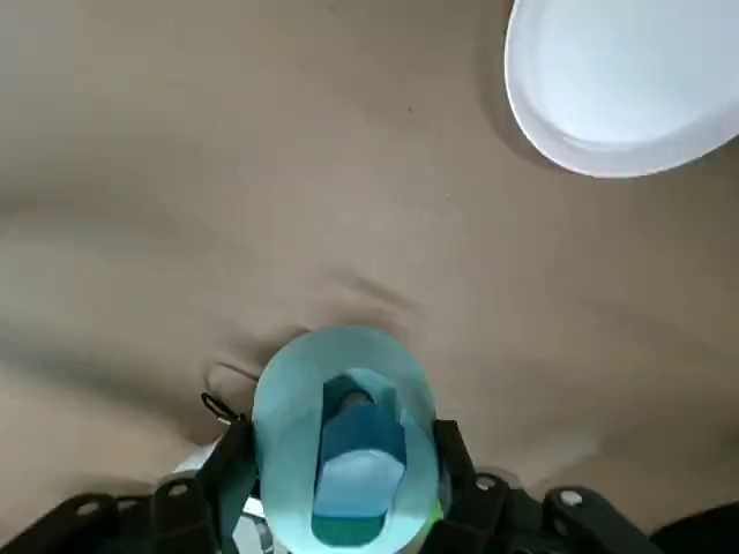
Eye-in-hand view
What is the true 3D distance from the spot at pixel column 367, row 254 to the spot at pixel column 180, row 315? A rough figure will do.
0.21 m.
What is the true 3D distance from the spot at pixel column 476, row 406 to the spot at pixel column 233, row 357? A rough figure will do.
0.30 m.
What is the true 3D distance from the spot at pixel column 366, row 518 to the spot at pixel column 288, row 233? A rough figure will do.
0.29 m.
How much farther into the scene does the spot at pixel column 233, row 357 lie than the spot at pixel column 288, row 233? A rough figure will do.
0.12 m.
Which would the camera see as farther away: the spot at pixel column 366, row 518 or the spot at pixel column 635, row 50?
The spot at pixel column 635, row 50.
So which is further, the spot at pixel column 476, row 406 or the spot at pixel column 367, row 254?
The spot at pixel column 476, row 406.
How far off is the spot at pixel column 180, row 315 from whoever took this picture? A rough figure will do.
0.46 m.
